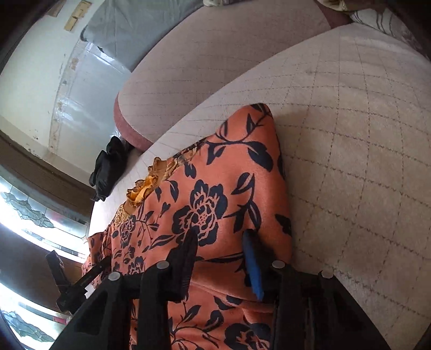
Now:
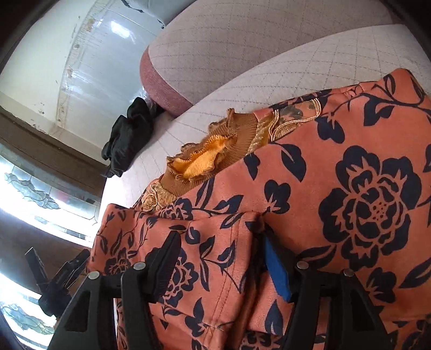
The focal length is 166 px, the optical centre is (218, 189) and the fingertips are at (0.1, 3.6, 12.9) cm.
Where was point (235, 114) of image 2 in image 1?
[158, 161]
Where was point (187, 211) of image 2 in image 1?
[134, 222]
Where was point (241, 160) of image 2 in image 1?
[154, 191]
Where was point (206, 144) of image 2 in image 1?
[145, 181]
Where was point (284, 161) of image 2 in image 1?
[170, 190]
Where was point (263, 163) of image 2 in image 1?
[162, 192]
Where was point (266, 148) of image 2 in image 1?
[164, 183]
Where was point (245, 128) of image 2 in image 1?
[161, 171]
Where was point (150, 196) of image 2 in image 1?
[118, 216]
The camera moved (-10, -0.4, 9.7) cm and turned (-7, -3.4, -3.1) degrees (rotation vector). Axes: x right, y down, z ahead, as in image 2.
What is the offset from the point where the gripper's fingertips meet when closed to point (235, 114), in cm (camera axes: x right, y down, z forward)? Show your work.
In image 1: (158, 161)
Lens distortion: too large to triangulate
Depth by eye ~ 17.0 cm
Right of the camera ~ 1.9 cm
Down from the camera ~ -8.3 cm
From the fingertips = (right, down, depth) - fingertips = (1.9, -8.3, 17.0) - (0.1, 3.6, 12.9) = (1.8, -11.9, 4.1) cm
Between the fingers? no
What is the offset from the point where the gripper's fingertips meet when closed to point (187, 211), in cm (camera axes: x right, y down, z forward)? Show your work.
In image 1: (134, 222)
Lens distortion: too large to triangulate
Depth by eye ~ 16.6 cm
Right of the camera = (x - centre x) * depth / focal length = (187 - 218) * 16.6 / 166 = -3.1 cm
Down from the camera = (y - centre y) * depth / focal length = (211 - 189) * 16.6 / 166 = 2.2 cm
From the fingertips = (right, down, depth) - fingertips = (-3.1, 2.2, 16.6) - (0.1, 3.6, 12.9) = (-3.2, -1.4, 3.7) cm
Between the fingers? no
